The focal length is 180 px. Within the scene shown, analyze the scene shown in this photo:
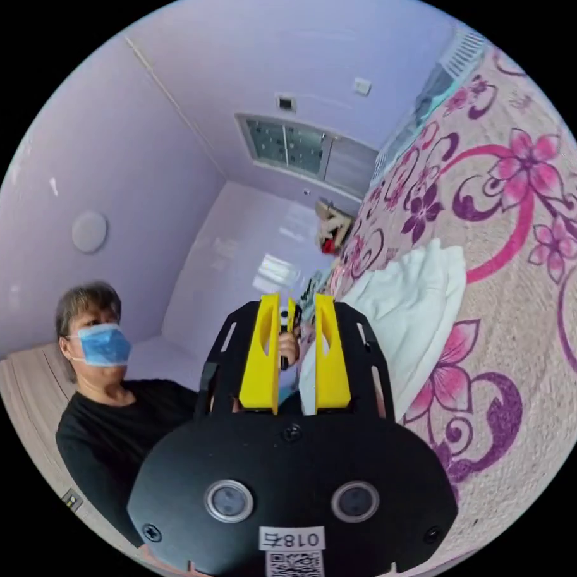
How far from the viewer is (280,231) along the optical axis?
8.857ft

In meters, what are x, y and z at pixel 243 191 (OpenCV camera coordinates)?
(-0.769, -1.647, 2.748)

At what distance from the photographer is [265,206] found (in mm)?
2722

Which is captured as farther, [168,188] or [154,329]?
[154,329]

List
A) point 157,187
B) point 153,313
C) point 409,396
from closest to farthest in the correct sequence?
1. point 409,396
2. point 157,187
3. point 153,313

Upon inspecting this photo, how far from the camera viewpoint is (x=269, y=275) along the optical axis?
2700 mm

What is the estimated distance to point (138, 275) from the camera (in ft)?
6.170

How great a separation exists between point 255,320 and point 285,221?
2808 mm

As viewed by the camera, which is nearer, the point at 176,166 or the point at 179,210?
the point at 176,166

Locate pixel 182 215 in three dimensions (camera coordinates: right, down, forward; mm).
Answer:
(-1536, -1062, 2242)

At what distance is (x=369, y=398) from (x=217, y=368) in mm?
64

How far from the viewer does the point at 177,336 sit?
9.181ft

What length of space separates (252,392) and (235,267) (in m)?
2.828

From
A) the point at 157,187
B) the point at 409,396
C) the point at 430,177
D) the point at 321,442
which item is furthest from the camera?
the point at 157,187

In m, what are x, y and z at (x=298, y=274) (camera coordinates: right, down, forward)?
(0.150, -0.209, 2.667)

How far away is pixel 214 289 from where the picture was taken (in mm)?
2759

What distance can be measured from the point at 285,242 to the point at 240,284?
94.3cm

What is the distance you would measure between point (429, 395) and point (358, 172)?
1.821 metres

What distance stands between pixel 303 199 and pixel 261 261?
1.120 m

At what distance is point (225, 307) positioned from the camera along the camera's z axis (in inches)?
108.02

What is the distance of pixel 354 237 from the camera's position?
2.647ft

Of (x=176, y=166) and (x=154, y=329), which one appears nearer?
(x=176, y=166)

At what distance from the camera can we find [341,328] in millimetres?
88
